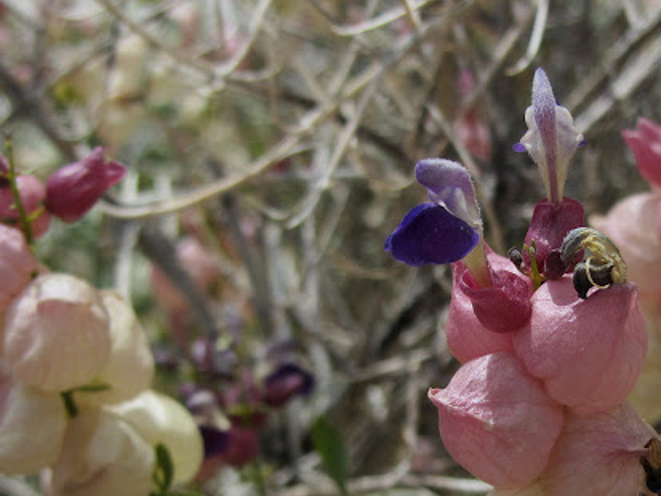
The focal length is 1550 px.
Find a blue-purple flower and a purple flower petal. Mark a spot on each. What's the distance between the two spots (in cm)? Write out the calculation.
Blue-purple flower: at (439, 218), depth ≈ 16.6 cm
Purple flower petal: at (431, 237), depth ≈ 16.5 cm
Gap across the image ≈ 0.2 cm
Depth gap = 16.6 - 16.5 = 0.1 cm
Straight-line distance = √(gap across the image² + depth gap²) = √(0.2² + 0.1²) = 0.2 cm
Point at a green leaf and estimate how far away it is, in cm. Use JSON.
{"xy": [330, 450], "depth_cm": 23.2}
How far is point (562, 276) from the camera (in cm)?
16.9
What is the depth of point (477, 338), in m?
0.171
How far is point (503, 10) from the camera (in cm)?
29.5
